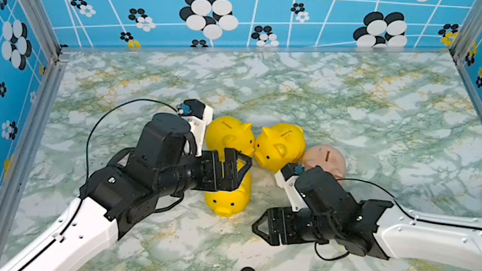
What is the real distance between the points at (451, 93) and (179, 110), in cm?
80.7
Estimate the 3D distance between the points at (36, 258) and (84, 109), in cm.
67.3
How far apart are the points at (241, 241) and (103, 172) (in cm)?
42.7
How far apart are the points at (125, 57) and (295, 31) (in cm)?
49.3
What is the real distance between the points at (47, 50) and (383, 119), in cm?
95.4
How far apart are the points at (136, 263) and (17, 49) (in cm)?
62.1
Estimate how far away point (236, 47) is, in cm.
126.1
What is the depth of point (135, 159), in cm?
58.7
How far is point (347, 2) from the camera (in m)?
1.142
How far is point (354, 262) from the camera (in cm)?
85.2
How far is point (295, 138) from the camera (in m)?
0.941
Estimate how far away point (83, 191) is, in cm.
53.5
